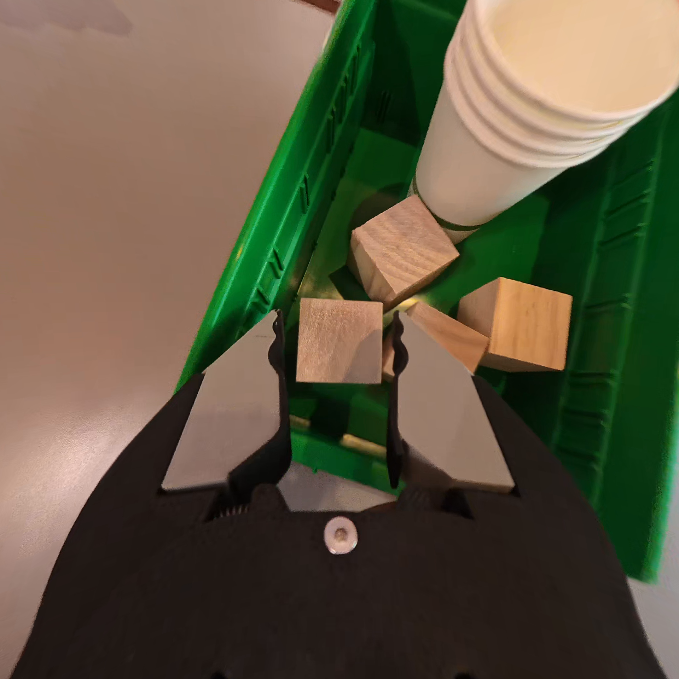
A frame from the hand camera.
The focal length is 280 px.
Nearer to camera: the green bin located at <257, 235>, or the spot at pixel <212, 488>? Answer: The spot at pixel <212, 488>.
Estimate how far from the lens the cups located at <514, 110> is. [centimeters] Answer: 11.2 cm.
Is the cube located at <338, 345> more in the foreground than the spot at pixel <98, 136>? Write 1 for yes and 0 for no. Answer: 1
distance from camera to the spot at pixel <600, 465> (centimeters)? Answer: 14.8 cm.
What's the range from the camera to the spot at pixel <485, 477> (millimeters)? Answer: 63 mm.
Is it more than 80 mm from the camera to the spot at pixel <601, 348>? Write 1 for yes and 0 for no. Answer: 1
